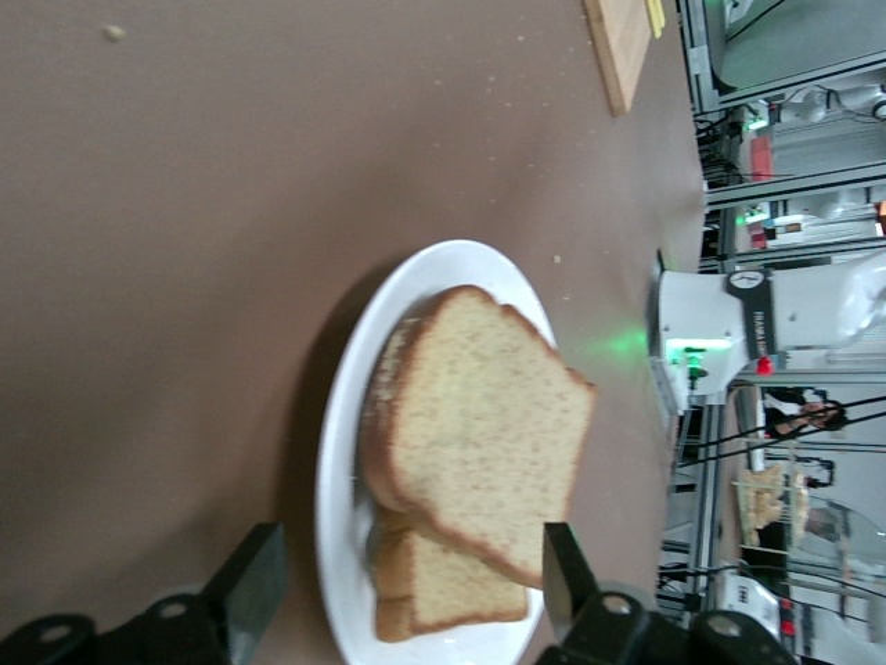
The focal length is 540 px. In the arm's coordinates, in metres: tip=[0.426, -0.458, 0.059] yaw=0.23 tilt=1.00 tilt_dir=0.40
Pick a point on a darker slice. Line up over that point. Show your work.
Darker slice: pixel (446, 595)
Spot straight below the gripper: (263, 510)
Offset right in the image: about 0.072 m
Offset up in the image: about -0.050 m
Image right, in the arm's axes = (cos(yaw), sin(yaw)) = (cos(0.23), sin(0.23)) = (0.974, 0.228)
Image up, in the arm's axes = (-sin(yaw), cos(yaw)) = (-0.228, 0.974)
Move = offset right * image right + offset up * image up = 0.072 * (0.974, 0.228) + (-0.050) * (-0.228, 0.974) = (0.082, -0.032) m
Target = tip + move = (0.426, -0.458) + (0.082, -0.032) = (0.508, -0.490) m
Distance to move = sqrt(0.082^2 + (-0.032)^2) = 0.088 m
Lined up before the move (within 0.02 m)? 0.088 >= 0.02, so no
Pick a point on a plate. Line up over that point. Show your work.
Plate: pixel (337, 478)
Spot straight below the gripper: (263, 510)
Offset right in the image: about 0.016 m
Offset up in the image: about 0.012 m
Image right, in the arm's axes = (cos(yaw), sin(yaw)) = (cos(0.23), sin(0.23)) = (0.974, 0.228)
Image up, in the arm's axes = (-sin(yaw), cos(yaw)) = (-0.228, 0.974)
Move = offset right * image right + offset up * image up = 0.016 * (0.974, 0.228) + 0.012 * (-0.228, 0.974) = (0.013, 0.015) m
Target = tip + move = (0.426, -0.458) + (0.013, 0.015) = (0.439, -0.443) m
Distance to move = sqrt(0.013^2 + 0.015^2) = 0.01985 m
Lined up before the move (within 0.02 m)? 0.01985 < 0.02, so yes
